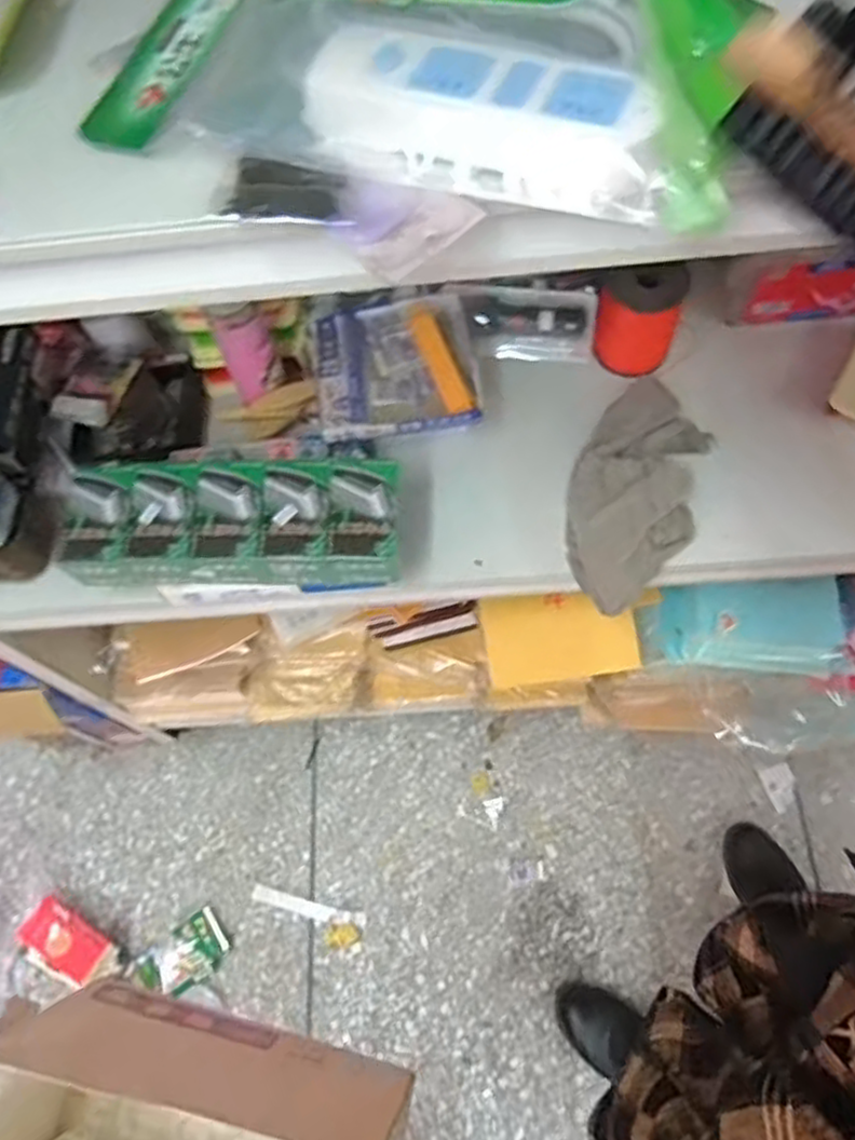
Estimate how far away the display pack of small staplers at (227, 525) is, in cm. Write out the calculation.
Edge pixels: (62, 523), (396, 523)
Actual size across the view ≈ 32.6 cm
Size in pixels = 396 − 62 = 334 px
Focal length ≈ 780 px
Distance from the camera = focal length × actual size / size in pixels = 780 × 32.6 / 334 = 76.1 cm
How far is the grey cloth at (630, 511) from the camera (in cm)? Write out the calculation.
Edge pixels: (634, 380), (634, 606)
Actual size across the view ≈ 22.6 cm
Size in pixels = 606 − 380 = 226 px
Distance from the camera = focal length × actual size / size in pixels = 780 × 22.6 / 226 = 78.0 cm
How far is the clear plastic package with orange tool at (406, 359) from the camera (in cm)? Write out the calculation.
Edge pixels: (314, 376), (474, 353)
Actual size across the view ≈ 16.7 cm
Size in pixels = √((474 − 314)² + (376 − 353)²) = 162 px
Distance from the camera = focal length × actual size / size in pixels = 780 × 16.7 / 162 = 80.4 cm
